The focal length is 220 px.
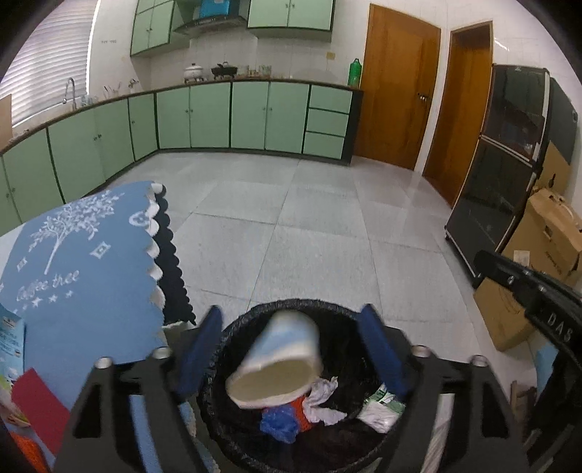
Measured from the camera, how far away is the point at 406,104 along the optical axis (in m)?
1.877

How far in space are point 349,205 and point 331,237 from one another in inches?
15.86

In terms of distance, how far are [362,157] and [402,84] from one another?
3.448 ft

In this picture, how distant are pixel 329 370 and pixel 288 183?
1.301m

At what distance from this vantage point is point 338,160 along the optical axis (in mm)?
1956

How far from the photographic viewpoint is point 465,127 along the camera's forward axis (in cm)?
153.2

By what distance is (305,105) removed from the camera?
1663mm

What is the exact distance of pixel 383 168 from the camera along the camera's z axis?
2.137 meters

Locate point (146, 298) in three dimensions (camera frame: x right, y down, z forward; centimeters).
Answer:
(-12.0, 4.2, 15.3)

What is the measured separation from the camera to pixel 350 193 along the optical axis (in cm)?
150.7

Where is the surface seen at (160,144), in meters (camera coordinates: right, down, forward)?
(-1.482, -1.172, 2.008)

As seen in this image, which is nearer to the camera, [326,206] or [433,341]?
[433,341]

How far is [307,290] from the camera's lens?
2.698 ft

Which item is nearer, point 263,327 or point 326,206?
point 263,327

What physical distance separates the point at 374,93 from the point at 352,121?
0.693 meters

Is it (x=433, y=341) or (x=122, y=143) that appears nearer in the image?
(x=433, y=341)

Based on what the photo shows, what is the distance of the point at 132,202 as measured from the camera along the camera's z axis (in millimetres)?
255

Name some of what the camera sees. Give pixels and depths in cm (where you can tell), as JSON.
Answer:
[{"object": "black bin", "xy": [218, 418], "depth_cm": 23.6}, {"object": "blue-clothed counter", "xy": [73, 262]}, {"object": "paper cup", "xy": [278, 364]}]
